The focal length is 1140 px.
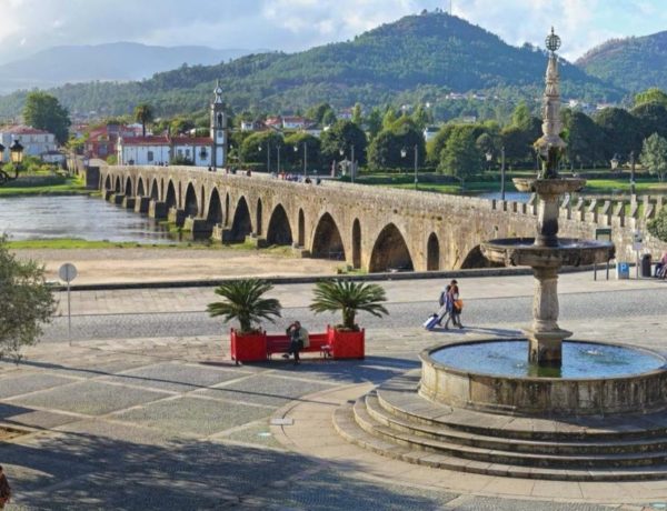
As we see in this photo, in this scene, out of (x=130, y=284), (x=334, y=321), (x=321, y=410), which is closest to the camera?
(x=321, y=410)

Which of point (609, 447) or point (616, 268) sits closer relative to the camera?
point (609, 447)

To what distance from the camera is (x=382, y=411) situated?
61.8 ft

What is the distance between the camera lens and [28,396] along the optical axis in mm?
21750

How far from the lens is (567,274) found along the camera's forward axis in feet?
124

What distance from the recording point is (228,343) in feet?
88.7

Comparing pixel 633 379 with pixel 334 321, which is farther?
pixel 334 321

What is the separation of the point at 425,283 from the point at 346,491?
840 inches

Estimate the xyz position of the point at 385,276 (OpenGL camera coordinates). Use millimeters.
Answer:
(1695, -674, -37500)

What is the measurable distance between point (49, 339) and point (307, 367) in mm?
7154

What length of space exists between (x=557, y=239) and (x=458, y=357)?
9.17 feet

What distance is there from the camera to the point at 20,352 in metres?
26.1

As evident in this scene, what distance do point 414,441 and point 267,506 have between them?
330cm

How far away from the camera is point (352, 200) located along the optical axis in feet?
218

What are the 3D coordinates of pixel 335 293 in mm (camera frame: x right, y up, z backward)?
(36, -834, -24875)

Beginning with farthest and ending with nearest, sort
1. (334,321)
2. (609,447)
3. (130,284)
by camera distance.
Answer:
(130,284) → (334,321) → (609,447)

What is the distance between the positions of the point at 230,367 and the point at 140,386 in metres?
2.49

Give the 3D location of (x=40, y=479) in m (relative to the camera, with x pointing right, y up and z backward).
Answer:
(-4.16, -3.18, -16.23)

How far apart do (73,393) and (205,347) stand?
5196mm

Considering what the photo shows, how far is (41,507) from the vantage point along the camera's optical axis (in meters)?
14.9

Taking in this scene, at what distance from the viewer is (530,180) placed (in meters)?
19.8

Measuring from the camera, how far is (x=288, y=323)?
29562 mm

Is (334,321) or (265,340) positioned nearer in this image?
(265,340)
